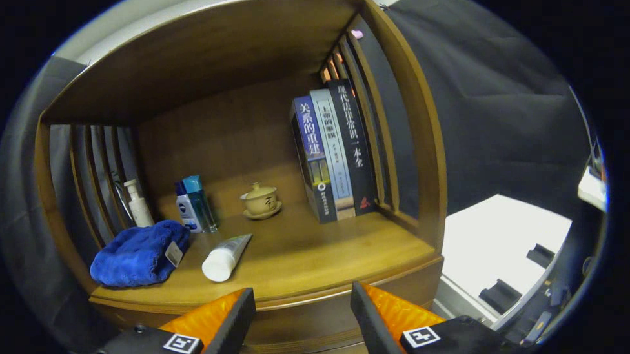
Determine whether the lidded tea cup at (261, 200) is located at a distance greater than 90cm from the camera. True or false?
false

How far does the white tube at (224, 258) lie from the point of view of this shot?
around 22.9cm

If you stretched a string from the white tube at (224, 258) straight to the blue towel at (139, 256), how long would it be?
around 15.5cm

From where this photo was taken, how far away is the blue towel at (139, 256)?
around 21.5cm

Work out how far the pump bottle at (139, 204) is from the camera's viewpoint.
around 38.5cm

Depth estimate for the countertop at (319, 255), please.
around 26.0cm

please estimate depth for the spot at pixel (334, 100)
around 35.1cm

the depth at the spot at pixel (459, 106)?
around 86.7cm

